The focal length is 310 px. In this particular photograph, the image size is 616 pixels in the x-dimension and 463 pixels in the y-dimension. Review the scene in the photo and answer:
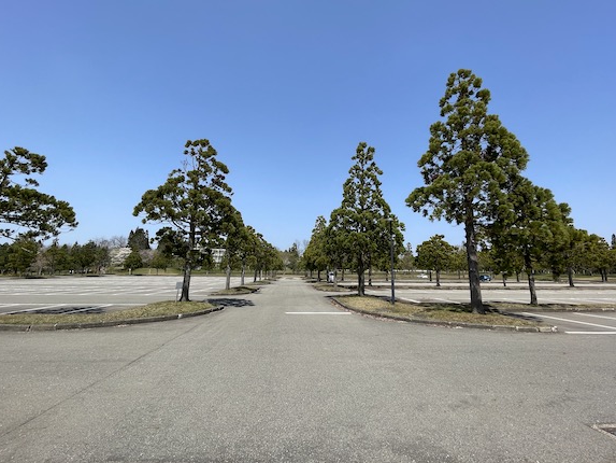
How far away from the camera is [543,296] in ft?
82.2

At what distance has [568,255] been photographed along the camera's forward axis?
899 inches

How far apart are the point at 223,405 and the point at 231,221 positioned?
12122mm

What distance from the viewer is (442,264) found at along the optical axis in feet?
136

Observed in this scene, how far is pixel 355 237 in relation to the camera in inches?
743

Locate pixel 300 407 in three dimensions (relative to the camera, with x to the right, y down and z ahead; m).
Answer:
(-0.11, 2.29, 4.07)

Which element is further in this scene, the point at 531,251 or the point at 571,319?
the point at 531,251

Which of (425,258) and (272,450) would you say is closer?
(272,450)

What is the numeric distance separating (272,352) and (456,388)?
367cm

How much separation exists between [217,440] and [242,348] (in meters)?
4.11

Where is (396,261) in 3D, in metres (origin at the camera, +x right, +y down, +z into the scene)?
(6.88, 2.34, 24.94)

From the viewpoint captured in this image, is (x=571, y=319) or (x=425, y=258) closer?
(x=571, y=319)

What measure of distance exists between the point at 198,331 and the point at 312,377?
17.4 feet

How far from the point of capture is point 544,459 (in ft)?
10.0

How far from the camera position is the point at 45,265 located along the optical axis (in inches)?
2836

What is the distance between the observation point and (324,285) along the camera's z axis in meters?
38.2

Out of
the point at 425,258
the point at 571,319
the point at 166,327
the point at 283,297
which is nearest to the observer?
the point at 166,327

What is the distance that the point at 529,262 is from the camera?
17.6 metres

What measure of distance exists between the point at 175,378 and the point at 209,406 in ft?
4.58

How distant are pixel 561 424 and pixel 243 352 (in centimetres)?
538

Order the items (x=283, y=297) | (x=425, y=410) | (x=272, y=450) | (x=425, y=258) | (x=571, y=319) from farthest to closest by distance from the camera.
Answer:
(x=425, y=258) > (x=283, y=297) > (x=571, y=319) > (x=425, y=410) > (x=272, y=450)

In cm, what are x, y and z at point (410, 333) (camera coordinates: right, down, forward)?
(303, 304, 948)

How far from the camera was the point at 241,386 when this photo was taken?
15.8 feet
